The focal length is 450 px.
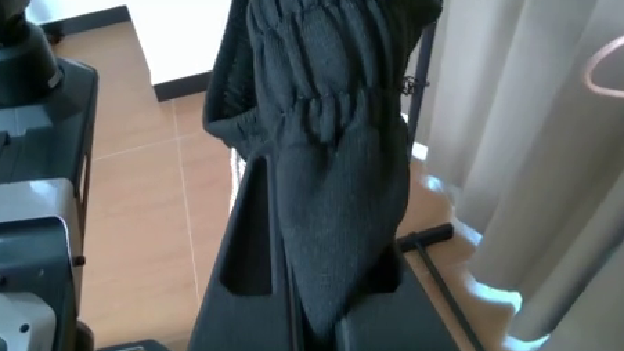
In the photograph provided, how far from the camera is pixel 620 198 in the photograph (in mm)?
749

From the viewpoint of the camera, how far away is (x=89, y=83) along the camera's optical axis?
0.537m

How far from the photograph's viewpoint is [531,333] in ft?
3.589

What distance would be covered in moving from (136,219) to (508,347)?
1.160 m

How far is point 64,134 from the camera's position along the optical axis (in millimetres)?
468

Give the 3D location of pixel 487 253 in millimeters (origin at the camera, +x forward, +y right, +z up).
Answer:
(1193, 444, -199)

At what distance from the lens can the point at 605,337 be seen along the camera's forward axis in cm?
90.9

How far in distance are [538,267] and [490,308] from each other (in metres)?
0.204

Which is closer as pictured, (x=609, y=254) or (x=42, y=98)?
(x=42, y=98)

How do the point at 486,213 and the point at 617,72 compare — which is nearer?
the point at 617,72

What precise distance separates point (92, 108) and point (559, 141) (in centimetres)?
80.1

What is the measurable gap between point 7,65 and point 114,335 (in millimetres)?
959

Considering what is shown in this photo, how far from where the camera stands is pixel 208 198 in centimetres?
151.7

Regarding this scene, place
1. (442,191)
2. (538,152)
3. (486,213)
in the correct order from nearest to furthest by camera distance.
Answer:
(538,152) < (486,213) < (442,191)

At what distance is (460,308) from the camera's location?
4.092 ft

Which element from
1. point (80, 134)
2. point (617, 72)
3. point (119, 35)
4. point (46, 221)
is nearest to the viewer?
point (46, 221)

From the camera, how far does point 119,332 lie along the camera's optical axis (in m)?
1.193

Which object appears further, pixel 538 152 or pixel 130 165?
pixel 130 165

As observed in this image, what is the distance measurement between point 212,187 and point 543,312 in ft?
3.397

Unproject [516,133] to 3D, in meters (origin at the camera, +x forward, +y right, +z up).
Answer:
(1.020, 0.441, 0.092)

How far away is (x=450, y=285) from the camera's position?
1.292 metres

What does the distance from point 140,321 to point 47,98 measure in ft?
2.969

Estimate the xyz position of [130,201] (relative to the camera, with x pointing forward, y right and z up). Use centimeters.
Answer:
(152.0, -64.4, -9.0)
